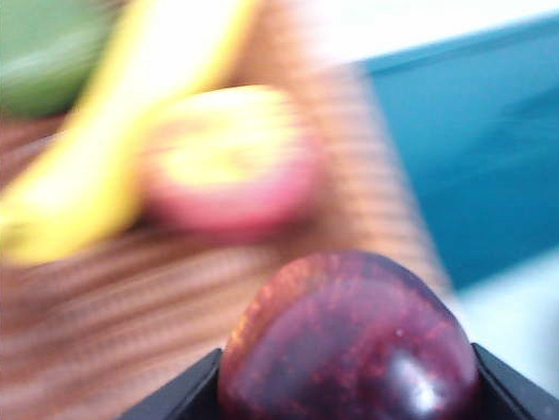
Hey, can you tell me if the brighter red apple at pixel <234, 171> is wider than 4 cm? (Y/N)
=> Y
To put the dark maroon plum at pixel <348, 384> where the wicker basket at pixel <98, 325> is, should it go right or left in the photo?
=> left
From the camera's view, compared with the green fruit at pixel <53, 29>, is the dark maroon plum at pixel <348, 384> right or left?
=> right
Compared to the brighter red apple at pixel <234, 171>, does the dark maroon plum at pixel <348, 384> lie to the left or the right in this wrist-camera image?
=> right
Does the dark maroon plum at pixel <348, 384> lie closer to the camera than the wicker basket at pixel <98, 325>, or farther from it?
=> closer
